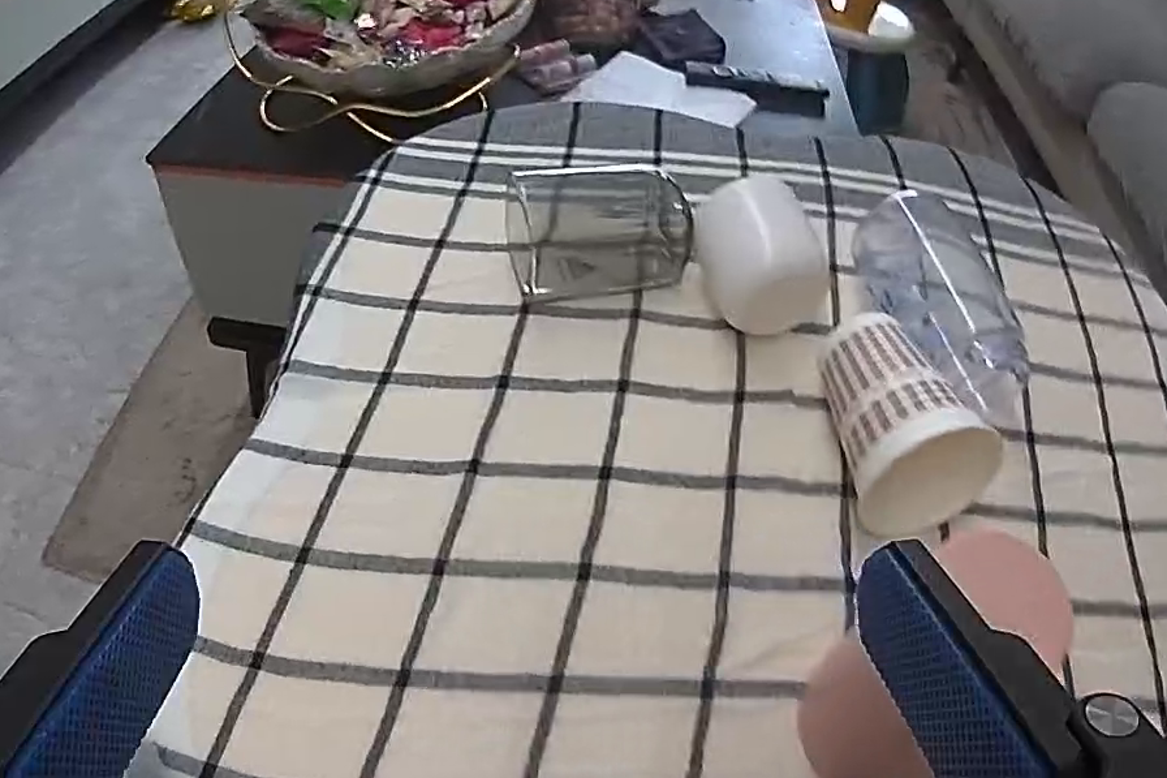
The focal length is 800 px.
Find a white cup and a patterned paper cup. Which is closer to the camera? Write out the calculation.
White cup: at (757, 244), depth ≈ 40.4 cm
Patterned paper cup: at (924, 456), depth ≈ 31.0 cm
Comparison: 31.0 < 40.4
Closer: patterned paper cup
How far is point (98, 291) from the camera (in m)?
1.18
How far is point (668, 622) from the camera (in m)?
0.32
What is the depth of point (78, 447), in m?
0.96
